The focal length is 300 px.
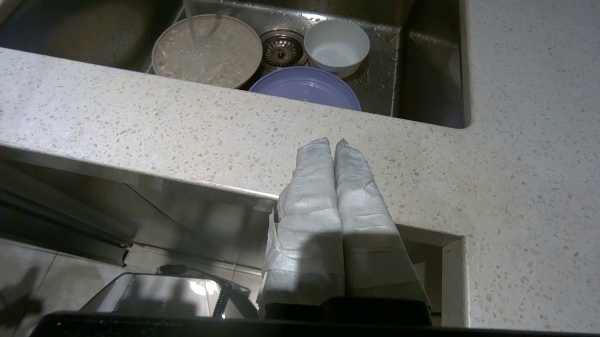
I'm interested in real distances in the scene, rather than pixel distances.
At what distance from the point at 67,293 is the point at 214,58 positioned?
1.001 meters

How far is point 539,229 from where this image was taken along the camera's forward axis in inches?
8.96

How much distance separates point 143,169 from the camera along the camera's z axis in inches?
9.47

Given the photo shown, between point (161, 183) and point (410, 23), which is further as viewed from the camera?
point (410, 23)

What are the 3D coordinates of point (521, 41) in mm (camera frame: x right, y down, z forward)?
(234, -135, 317)

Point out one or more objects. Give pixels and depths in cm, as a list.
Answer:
- cream plate (207, 51): 55.7 cm

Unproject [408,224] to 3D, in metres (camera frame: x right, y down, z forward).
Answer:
(0.081, 0.041, 0.227)

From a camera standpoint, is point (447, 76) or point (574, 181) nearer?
point (574, 181)

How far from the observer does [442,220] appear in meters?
0.229

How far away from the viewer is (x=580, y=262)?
0.714 ft

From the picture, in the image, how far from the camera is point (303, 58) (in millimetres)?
588

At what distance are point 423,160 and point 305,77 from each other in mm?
331

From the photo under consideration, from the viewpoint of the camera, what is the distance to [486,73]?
29.6 cm

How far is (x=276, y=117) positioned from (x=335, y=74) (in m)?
0.326

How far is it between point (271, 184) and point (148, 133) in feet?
0.377

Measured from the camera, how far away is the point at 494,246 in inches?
8.70

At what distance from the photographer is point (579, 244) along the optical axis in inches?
8.80

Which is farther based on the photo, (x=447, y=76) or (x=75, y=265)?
(x=75, y=265)
